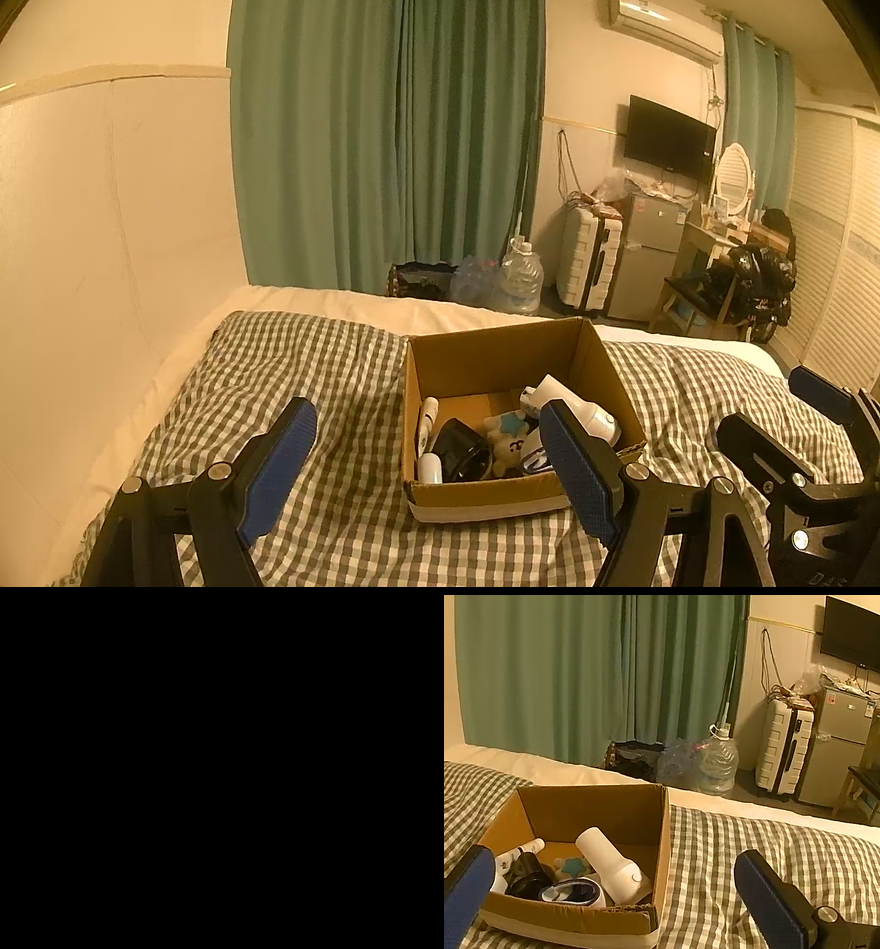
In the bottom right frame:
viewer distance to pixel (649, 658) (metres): 2.31
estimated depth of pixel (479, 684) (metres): 0.93
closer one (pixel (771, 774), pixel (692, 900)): pixel (692, 900)
